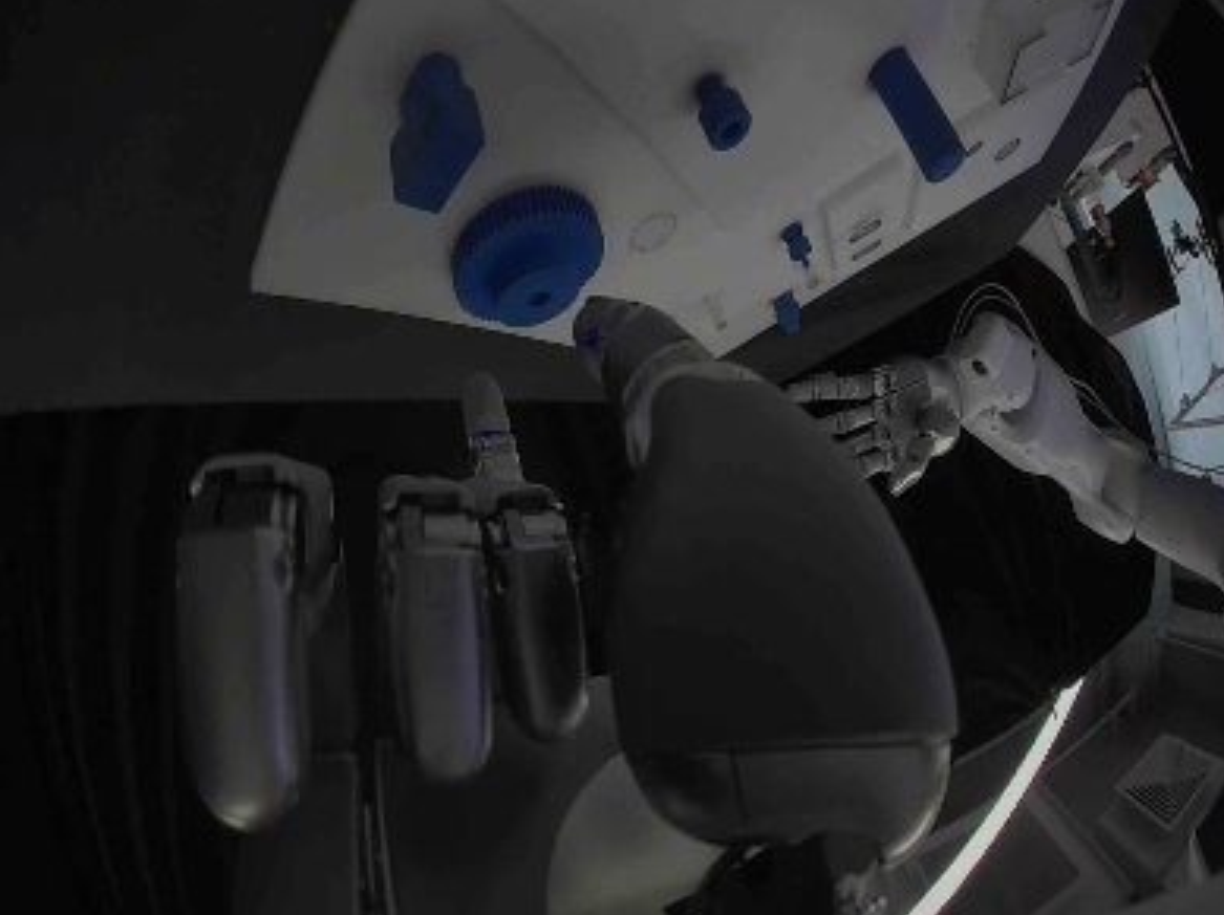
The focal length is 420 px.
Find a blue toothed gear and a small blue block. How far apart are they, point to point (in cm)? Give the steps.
Blue toothed gear: at (523, 256), depth: about 14.4 cm
Small blue block: at (442, 136), depth: about 7.7 cm
Difference in the image plane: about 0.7 cm
Depth difference = 14.4 - 7.7 = 6.7 cm
Total distance = sqrt(difference in the image plane^2 + depth difference^2) = sqrt(0.7^2 + 6.7^2) = 6.7 cm
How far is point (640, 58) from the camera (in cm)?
8.8
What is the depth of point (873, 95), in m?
0.12
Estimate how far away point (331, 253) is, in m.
0.12
